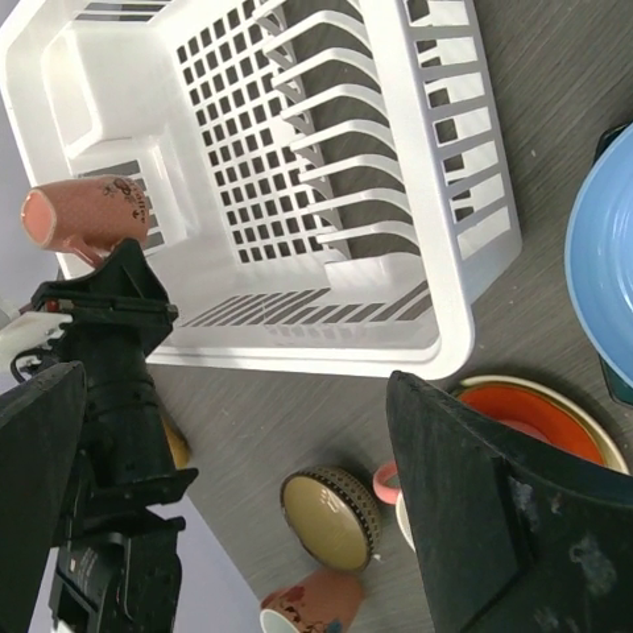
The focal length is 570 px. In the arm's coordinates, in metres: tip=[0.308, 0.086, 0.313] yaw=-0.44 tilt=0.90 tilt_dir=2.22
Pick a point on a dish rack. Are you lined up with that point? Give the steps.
Dish rack: pixel (303, 282)
Where the gripper would land if lowered straight down: (590, 197)
Gap right in the image: about -0.223 m
Gap up in the image: about -0.140 m
Image right, in the arm's axes = (cos(yaw), sin(yaw)) = (cos(-0.44), sin(-0.44)) = (0.905, -0.426)
Image up, in the arm's axes = (-sin(yaw), cos(yaw)) = (0.426, 0.905)
Move = gap right * image right + gap up * image up = -0.223 * (0.905, -0.426) + (-0.140) * (0.426, 0.905) = (-0.261, -0.032) m
Target = tip + move = (0.308, 0.086) + (-0.261, -0.032) = (0.047, 0.054) m
Distance to move = sqrt((-0.261)^2 + (-0.032)^2) = 0.263 m
Lined up (within 0.02 m)? 0.263 >= 0.02, so no
